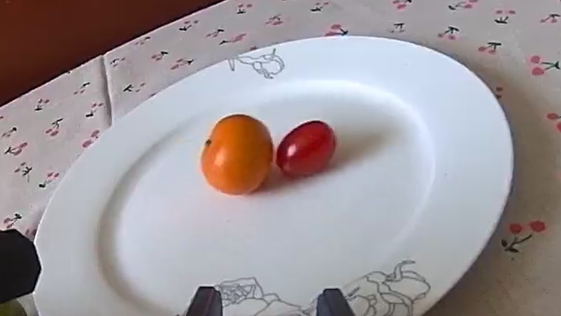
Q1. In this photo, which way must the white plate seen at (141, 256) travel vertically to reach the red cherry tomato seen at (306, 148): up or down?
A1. Up

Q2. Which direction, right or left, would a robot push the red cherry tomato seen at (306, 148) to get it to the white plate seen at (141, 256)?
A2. Left

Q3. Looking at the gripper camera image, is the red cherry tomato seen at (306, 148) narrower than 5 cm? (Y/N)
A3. Y

